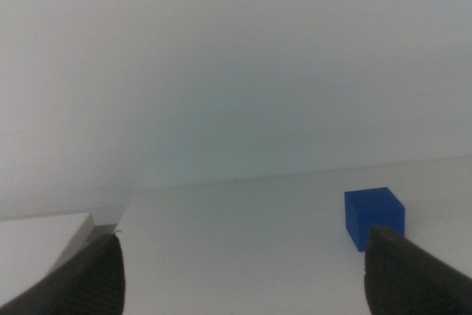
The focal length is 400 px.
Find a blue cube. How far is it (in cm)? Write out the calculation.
Position in the image: (375, 209)
Endpoints: (346, 222), (404, 215)
Apparent span = sqrt((404 - 346)^2 + (222 - 215)^2) = 58 px
Real span: about 6.6 cm
Depth = focal length * real span / apparent span = 400 * 6.6 / 58 = 45.5 cm
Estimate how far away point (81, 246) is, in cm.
58.5
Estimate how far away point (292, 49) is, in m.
0.588
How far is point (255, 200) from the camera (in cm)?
59.7
